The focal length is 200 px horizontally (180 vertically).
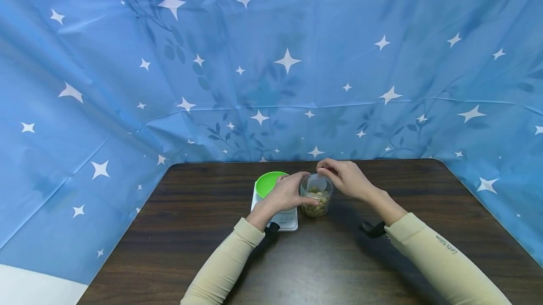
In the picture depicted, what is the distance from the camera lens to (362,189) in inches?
16.39

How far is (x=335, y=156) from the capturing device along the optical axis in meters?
0.74

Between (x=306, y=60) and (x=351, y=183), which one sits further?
(x=306, y=60)

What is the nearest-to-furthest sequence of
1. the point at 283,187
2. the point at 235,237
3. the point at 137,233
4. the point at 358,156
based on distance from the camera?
the point at 235,237 → the point at 283,187 → the point at 137,233 → the point at 358,156

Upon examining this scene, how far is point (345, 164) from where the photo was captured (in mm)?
448

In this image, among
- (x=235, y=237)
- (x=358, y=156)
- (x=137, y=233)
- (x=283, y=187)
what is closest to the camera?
(x=235, y=237)

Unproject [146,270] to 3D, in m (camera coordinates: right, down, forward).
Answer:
(-0.297, 0.321, 0.489)

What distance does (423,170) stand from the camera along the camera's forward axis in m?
0.67

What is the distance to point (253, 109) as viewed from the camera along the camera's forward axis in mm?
624

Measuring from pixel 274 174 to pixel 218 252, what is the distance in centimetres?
26.7

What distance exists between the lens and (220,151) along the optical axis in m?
0.79

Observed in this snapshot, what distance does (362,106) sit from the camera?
581 millimetres

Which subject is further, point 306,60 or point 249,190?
point 249,190

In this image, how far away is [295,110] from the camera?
60.9 cm

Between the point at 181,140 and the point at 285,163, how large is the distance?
0.39 metres

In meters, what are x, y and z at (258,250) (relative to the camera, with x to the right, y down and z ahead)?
(-0.024, 0.273, 0.499)

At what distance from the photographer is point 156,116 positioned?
615 millimetres

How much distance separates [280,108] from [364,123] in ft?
0.88

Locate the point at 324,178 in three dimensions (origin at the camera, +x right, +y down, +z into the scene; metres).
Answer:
(0.147, 0.076, 0.519)

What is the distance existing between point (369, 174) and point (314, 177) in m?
0.28

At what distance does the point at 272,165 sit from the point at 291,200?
1.089 ft

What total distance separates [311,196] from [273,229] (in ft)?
0.47

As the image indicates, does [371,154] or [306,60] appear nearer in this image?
[306,60]
